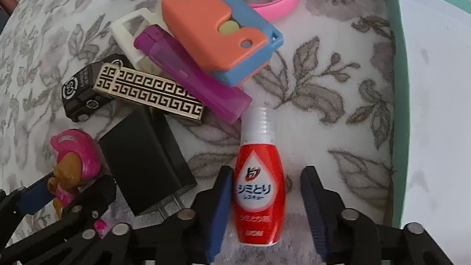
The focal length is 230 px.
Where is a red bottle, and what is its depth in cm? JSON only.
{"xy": [260, 184], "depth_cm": 10.8}
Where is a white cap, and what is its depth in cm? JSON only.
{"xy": [257, 121], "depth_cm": 12.2}
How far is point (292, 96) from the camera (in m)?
0.140
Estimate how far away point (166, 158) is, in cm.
10.6
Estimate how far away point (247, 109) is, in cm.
12.6
